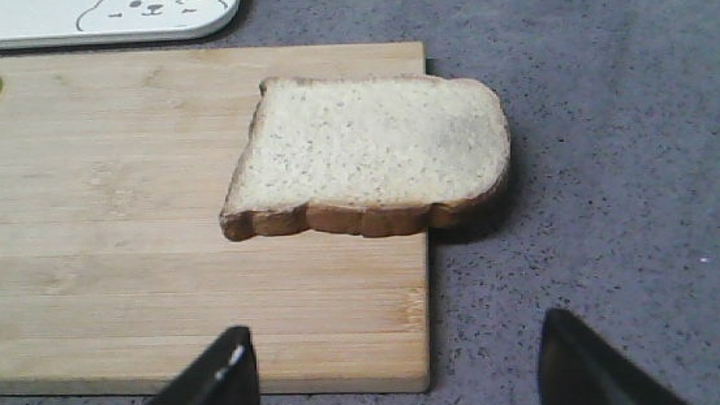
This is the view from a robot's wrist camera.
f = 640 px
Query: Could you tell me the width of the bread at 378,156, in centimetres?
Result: 13.5 centimetres
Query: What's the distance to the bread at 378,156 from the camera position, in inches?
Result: 12.6 inches
